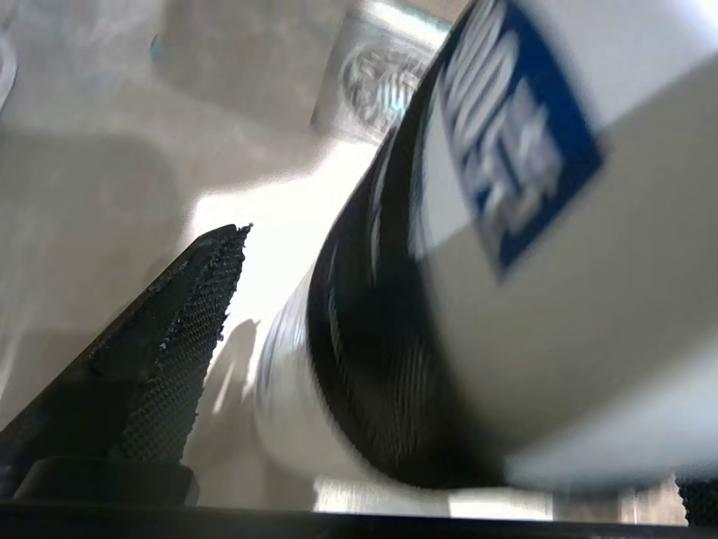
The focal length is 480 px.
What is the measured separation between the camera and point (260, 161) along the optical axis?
28.4 cm

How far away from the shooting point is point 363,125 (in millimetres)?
313

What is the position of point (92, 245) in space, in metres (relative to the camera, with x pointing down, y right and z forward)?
(-0.012, -0.131, 0.241)

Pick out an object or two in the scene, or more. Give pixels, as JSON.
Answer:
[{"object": "blurred whitish cylinder", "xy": [648, 284]}]

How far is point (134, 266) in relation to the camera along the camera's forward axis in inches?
9.56

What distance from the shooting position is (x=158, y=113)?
0.275 m

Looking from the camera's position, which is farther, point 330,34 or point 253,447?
point 330,34

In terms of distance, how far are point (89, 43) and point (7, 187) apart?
97mm

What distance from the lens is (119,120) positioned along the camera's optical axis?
0.266 m

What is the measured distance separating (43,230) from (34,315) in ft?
0.139

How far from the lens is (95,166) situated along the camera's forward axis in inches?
10.01

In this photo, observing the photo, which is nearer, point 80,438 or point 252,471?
point 80,438

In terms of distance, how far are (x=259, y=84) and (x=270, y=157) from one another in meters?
0.052

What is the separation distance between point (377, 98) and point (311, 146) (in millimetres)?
63

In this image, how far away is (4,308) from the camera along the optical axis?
0.221 meters

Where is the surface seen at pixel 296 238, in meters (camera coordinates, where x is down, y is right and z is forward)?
(-0.017, -0.035, 0.273)

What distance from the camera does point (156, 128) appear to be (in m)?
0.271

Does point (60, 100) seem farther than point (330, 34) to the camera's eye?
No
